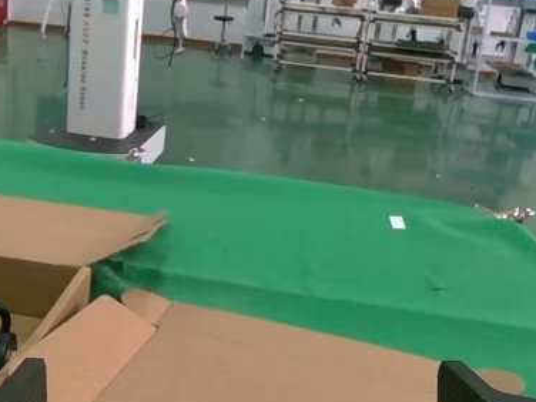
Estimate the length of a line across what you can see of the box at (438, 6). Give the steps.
Actual span ≈ 36.0 cm
Edge pixels: (421, 6), (458, 6)
Span in the image = 458 − 421 = 37 px
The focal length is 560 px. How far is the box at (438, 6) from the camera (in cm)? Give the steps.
Distance = focal length × actual span ÷ span in the image = 560 × 36.0 ÷ 37 = 544.9 cm
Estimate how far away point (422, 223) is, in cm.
70.4
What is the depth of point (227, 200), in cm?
72.8
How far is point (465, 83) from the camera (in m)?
5.854
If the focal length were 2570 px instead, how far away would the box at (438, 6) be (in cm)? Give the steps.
Distance = focal length × actual span ÷ span in the image = 2570 × 36.0 ÷ 37 = 2500.5 cm
